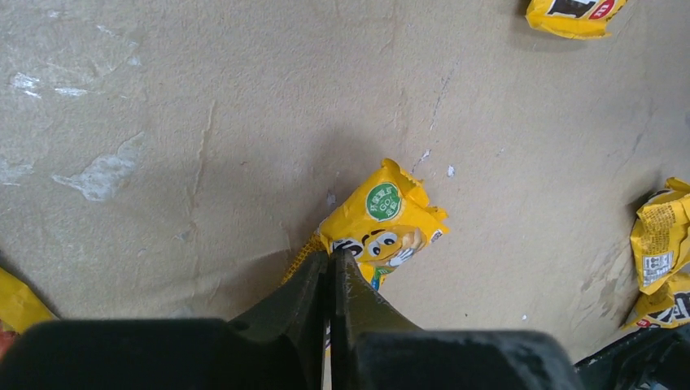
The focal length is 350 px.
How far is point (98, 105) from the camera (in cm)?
11.2
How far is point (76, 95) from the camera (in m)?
0.11
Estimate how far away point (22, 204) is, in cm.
11.1
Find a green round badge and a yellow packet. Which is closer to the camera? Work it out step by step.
Green round badge: pixel (384, 202), depth ≈ 13.9 cm
Yellow packet: pixel (660, 241), depth ≈ 30.4 cm
Compare the depths: 13.9 < 30.4
Answer: green round badge
